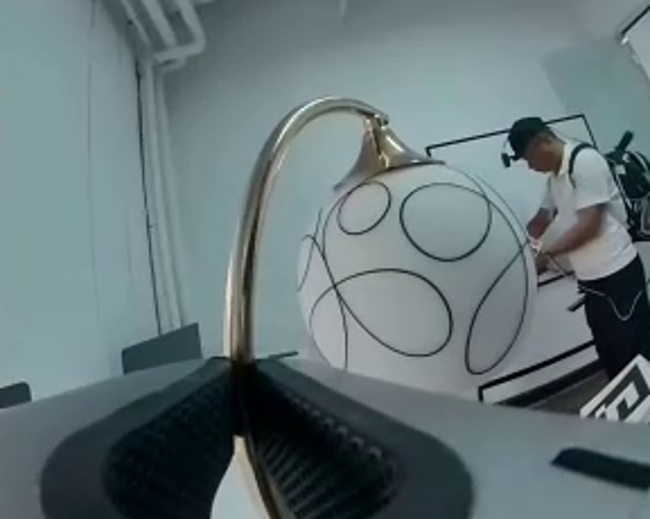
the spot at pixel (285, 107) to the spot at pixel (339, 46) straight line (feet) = 2.1
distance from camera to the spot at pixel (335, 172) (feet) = 7.0
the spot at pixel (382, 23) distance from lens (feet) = 7.2
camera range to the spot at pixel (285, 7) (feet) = 6.9
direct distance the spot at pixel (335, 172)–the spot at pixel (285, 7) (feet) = 4.4
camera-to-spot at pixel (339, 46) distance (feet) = 7.1
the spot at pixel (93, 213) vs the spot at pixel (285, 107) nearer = spot at pixel (93, 213)
